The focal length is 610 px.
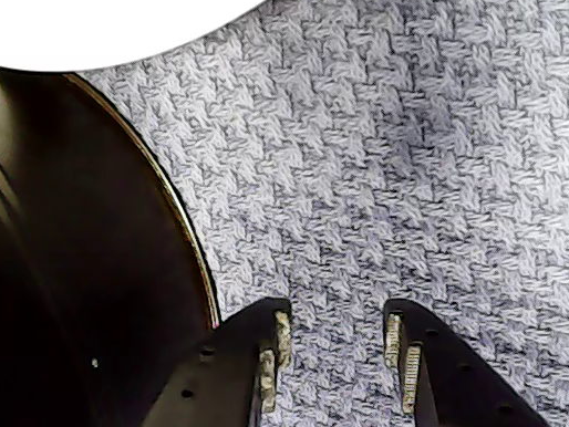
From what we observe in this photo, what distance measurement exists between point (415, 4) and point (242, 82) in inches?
2.01

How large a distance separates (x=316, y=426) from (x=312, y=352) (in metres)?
0.031

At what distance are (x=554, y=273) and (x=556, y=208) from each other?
0.016m

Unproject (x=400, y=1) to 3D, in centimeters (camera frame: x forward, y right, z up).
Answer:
(12.3, 2.5, 4.6)

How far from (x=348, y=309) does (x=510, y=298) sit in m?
0.046

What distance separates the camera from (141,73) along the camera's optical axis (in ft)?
0.552

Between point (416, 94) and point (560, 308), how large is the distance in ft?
0.198

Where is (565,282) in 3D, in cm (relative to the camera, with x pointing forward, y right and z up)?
(12.6, 6.4, -1.6)

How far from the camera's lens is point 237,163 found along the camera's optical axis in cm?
16.3

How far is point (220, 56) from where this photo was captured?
0.154 m

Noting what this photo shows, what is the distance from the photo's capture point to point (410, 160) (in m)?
0.136

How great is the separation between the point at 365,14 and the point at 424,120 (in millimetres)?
27

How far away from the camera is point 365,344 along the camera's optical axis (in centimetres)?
16.3

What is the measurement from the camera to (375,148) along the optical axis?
140mm

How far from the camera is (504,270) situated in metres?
0.133

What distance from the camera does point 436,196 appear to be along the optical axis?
0.136 metres

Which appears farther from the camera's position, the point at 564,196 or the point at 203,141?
the point at 203,141

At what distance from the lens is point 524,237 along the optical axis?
12.8cm

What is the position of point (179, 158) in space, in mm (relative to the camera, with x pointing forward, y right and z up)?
(173, -30, 16)

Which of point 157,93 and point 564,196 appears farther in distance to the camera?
point 157,93
